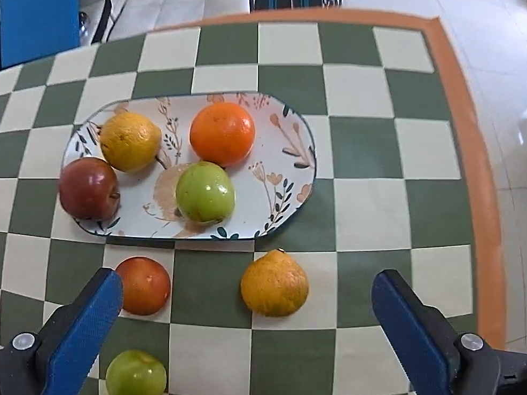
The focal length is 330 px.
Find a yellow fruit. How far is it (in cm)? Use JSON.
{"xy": [273, 286], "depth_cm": 25.4}
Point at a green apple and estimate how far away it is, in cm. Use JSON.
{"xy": [134, 375], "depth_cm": 24.2}
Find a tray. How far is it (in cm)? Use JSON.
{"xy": [273, 180], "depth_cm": 33.1}
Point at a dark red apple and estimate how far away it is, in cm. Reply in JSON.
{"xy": [89, 195], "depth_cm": 28.4}
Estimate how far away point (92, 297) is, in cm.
8.9
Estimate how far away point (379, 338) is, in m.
0.275
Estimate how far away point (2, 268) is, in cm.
33.1
